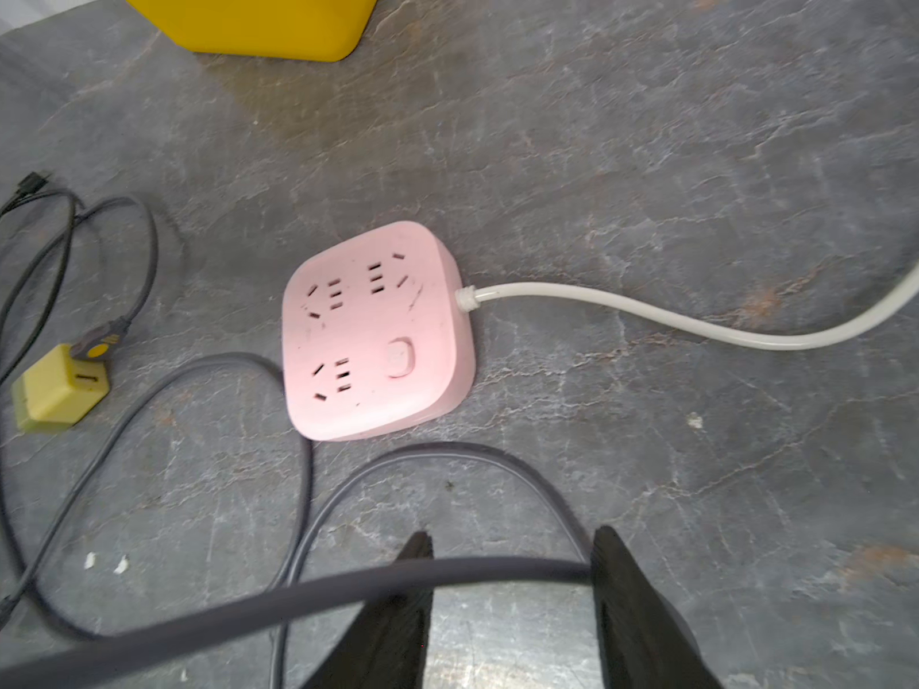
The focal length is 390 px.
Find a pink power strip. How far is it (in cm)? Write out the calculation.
Location: (377, 328)
Edge pixels: (353, 237), (391, 431)
Span in pixels = √((391 - 353)² + (431 - 237)²) = 198 px
True span ≈ 9.9 cm
Distance = focal length · true span / span in pixels = 390 · 9.9 / 198 = 19.5 cm
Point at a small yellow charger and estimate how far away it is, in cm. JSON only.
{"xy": [59, 388], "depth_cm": 25.8}
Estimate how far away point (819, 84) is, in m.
0.190
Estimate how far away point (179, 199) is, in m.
0.310
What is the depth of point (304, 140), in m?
0.284
